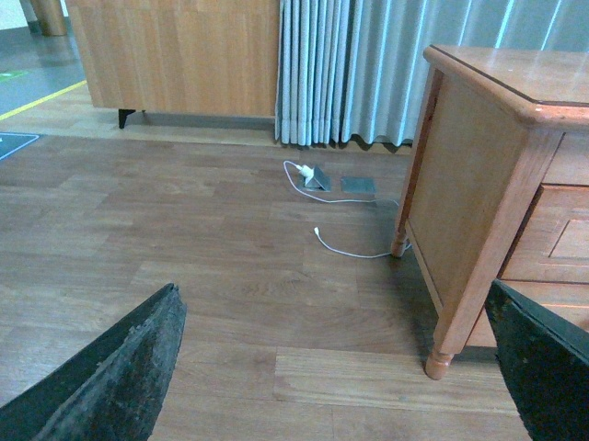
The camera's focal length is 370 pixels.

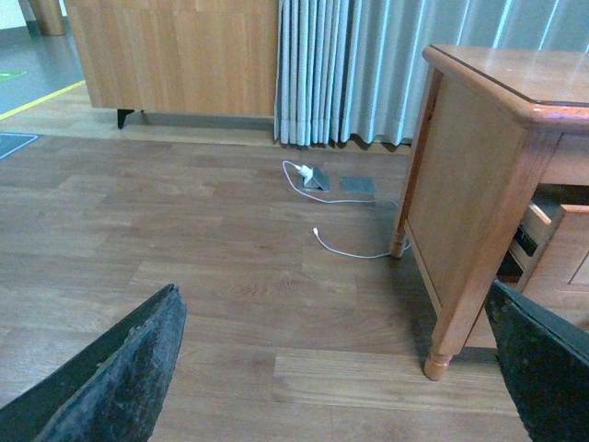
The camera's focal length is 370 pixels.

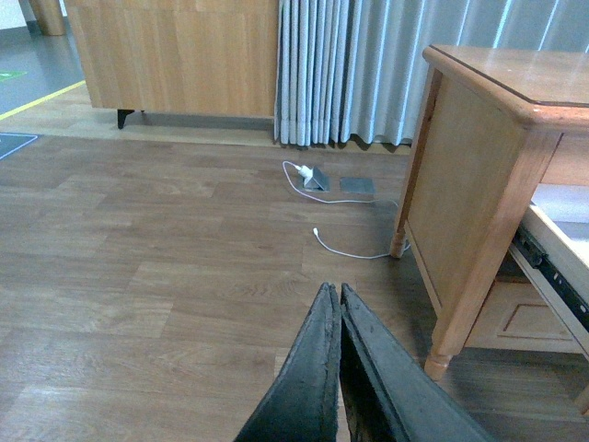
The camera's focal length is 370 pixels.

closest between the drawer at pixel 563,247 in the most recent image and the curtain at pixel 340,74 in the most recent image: The drawer
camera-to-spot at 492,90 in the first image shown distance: 443 millimetres
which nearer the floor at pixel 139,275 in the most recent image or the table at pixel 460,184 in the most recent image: The table
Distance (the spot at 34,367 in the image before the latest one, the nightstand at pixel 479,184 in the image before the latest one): 838 millimetres
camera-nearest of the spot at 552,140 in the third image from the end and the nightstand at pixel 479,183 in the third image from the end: The spot at 552,140 in the third image from the end
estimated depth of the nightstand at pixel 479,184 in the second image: 504 millimetres
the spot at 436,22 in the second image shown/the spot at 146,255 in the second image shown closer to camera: The spot at 146,255 in the second image shown
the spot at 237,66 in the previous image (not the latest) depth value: 1540 millimetres
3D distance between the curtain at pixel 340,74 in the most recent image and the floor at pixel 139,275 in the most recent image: 1077 millimetres
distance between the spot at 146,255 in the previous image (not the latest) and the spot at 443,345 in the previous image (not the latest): 749 millimetres
